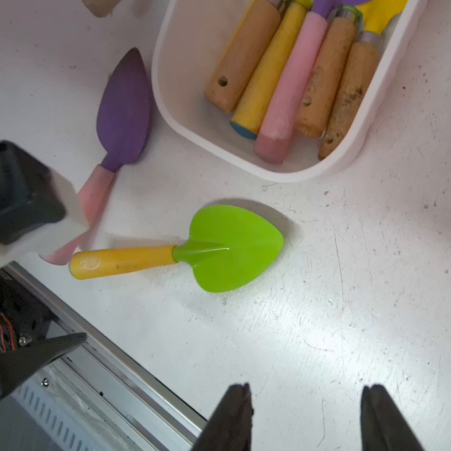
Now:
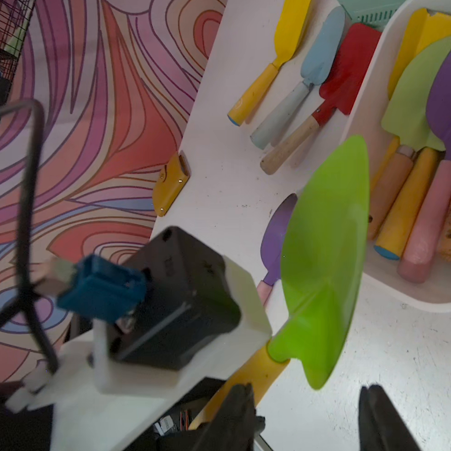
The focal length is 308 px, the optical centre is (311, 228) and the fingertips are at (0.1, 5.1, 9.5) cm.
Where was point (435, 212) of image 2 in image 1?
[298, 79]
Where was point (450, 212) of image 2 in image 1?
[311, 78]
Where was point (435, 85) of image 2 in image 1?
out of view
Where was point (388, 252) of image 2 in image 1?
[244, 130]
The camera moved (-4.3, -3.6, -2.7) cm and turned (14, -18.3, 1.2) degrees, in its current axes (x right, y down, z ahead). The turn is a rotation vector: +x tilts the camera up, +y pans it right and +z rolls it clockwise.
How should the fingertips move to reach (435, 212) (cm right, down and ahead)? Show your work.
Match in image 1: (298, 79)
Lens distortion: small, but non-square pixels can throw off triangulation
Estimated depth ≈ 26.0 cm
Right of the camera = (x - centre x) · depth / focal length = (435 - 311) · 26.0 / 308 = 10.5 cm
Down from the camera = (y - centre y) · depth / focal length = (212 - 228) · 26.0 / 308 = -1.4 cm
From the fingertips = (right, down, depth) - fingertips = (10.5, -1.4, 26.0) - (0.1, 5.1, 9.5) = (10.4, -6.5, 16.5) cm
Would closing now pinch that exact spot? no
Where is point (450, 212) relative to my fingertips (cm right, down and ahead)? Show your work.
Match in image 1: (311, 78)
Lens distortion: small, but non-square pixels can throw off triangulation
Estimated depth ≈ 25.2 cm
Right of the camera = (x - centre x) · depth / focal length = (450 - 311) · 25.2 / 308 = 11.4 cm
Down from the camera = (y - centre y) · depth / focal length = (212 - 228) · 25.2 / 308 = -1.3 cm
From the fingertips = (right, down, depth) - fingertips = (11.4, -1.3, 25.2) - (0.1, 5.1, 9.5) = (11.3, -6.4, 15.7) cm
Would closing now pinch that exact spot? no
